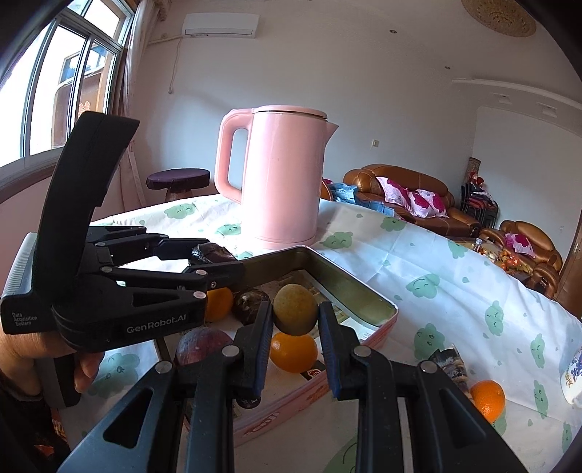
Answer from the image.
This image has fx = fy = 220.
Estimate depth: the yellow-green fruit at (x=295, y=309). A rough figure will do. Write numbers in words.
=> eleven centimetres
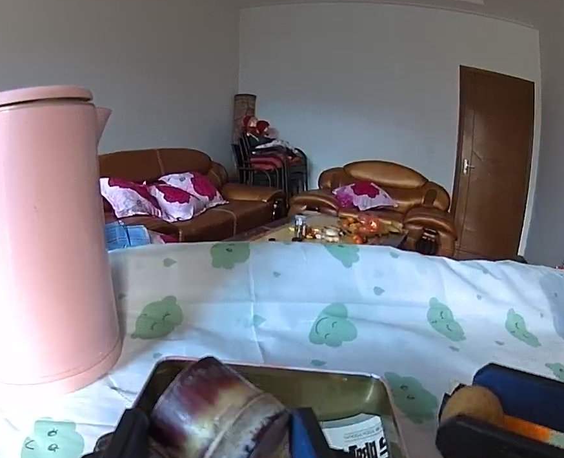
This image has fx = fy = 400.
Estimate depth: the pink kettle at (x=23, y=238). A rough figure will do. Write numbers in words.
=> twenty-two centimetres
